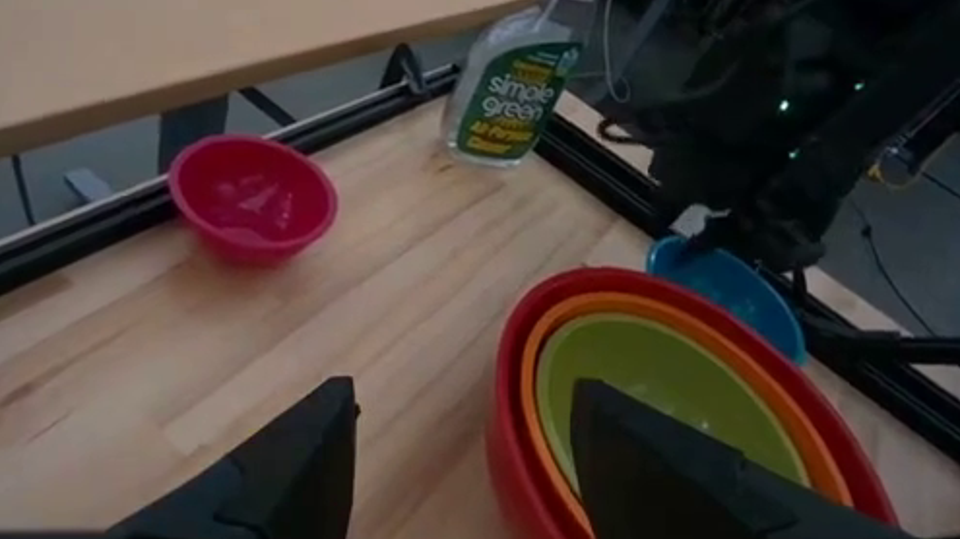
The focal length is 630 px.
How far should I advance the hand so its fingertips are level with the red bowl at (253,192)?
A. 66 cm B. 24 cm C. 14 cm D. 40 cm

D

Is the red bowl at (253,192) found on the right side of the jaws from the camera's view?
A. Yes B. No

B

